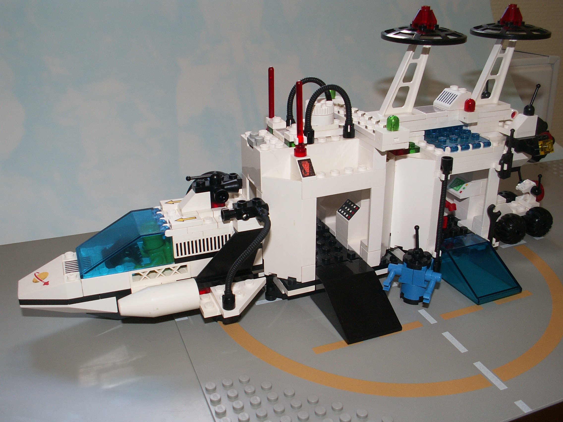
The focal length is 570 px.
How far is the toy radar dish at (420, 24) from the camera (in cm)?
31.2
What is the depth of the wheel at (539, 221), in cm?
39.0
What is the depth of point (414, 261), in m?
0.302
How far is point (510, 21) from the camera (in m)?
0.329
